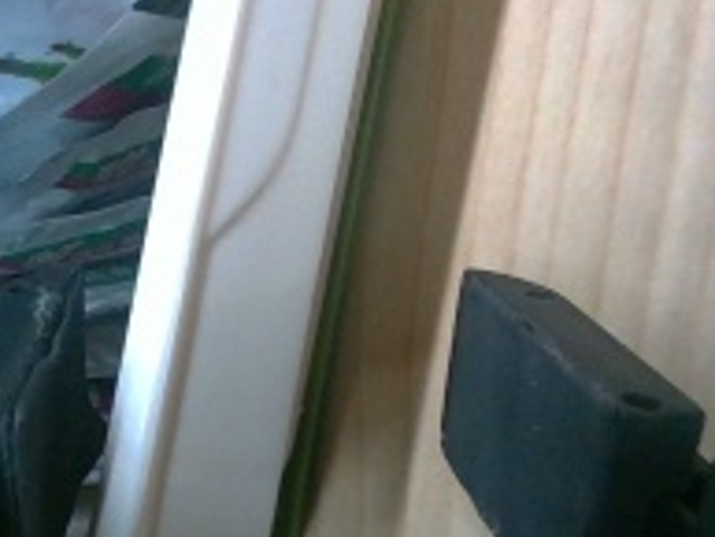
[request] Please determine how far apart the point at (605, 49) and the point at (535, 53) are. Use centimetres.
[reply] approximately 1.1 centimetres
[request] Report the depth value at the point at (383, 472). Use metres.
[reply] approximately 0.130 metres
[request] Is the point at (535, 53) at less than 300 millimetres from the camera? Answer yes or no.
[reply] yes
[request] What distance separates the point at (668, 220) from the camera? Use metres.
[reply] approximately 0.108 metres
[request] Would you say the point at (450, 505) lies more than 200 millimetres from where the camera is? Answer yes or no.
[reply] no
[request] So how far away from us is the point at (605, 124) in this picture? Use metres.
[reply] approximately 0.116 metres
